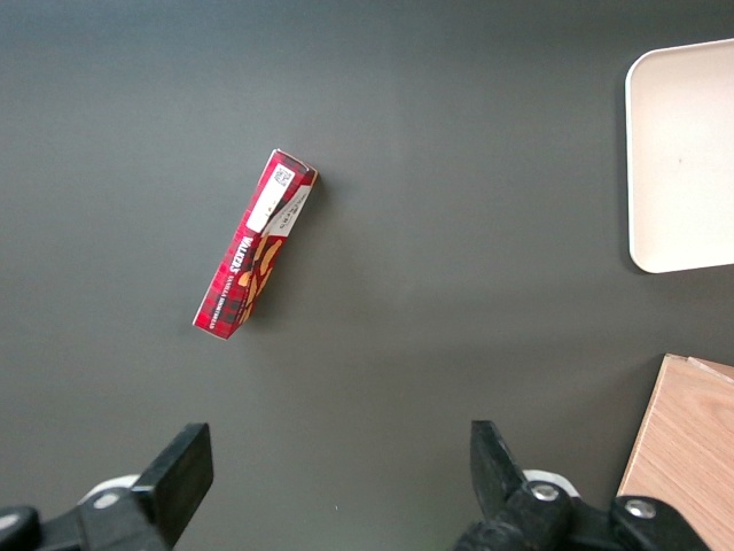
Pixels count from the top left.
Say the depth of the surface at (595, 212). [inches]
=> 22 inches
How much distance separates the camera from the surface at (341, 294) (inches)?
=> 23 inches
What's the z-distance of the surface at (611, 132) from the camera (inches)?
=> 21 inches
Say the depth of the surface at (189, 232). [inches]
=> 22 inches
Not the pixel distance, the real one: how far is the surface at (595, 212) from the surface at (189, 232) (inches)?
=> 20 inches
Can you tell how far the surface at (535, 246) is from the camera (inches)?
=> 22 inches
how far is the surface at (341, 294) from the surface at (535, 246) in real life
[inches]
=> 10 inches
